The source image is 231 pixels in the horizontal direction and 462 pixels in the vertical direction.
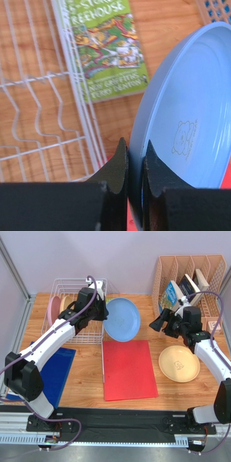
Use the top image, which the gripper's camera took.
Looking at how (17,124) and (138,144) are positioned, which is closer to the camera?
(138,144)

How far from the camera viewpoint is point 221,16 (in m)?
0.379

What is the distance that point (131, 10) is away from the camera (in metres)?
0.411

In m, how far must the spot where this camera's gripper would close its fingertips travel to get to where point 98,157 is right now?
0.224

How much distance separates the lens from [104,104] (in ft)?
1.244

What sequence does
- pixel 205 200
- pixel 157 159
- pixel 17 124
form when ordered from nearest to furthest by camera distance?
1. pixel 205 200
2. pixel 157 159
3. pixel 17 124

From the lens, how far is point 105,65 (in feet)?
1.190

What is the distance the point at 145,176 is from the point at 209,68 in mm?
137

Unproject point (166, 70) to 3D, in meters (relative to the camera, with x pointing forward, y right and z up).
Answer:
(0.111, 0.028, 0.024)

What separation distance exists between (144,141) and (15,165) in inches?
12.08

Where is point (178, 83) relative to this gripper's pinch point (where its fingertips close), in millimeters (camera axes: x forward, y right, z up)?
(11, 34, 46)

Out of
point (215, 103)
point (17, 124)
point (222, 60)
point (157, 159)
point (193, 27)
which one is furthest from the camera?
point (193, 27)

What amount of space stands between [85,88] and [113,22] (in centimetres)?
13.2

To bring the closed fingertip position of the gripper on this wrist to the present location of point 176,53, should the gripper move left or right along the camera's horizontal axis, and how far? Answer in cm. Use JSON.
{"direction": "right", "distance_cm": 1.9}

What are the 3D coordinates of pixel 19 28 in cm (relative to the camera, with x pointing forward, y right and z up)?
(38.0, -16.5, 15.1)

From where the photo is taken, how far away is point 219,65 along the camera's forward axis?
18.2 cm

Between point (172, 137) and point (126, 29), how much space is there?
0.268m

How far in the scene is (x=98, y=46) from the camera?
36.7 centimetres

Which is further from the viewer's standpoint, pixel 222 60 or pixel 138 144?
pixel 222 60

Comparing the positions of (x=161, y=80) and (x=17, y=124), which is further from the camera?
(x=17, y=124)

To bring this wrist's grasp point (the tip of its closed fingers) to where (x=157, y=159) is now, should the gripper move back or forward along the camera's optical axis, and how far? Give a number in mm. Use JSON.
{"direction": "back", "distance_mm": 48}

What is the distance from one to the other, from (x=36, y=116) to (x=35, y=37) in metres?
0.139

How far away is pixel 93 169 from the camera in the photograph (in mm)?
358

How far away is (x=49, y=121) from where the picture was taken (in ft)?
1.192

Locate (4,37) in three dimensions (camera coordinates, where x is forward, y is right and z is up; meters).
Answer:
(0.375, -0.187, 0.132)

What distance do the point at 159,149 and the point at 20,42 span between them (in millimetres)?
329

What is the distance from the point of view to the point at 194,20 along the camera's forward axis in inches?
16.78
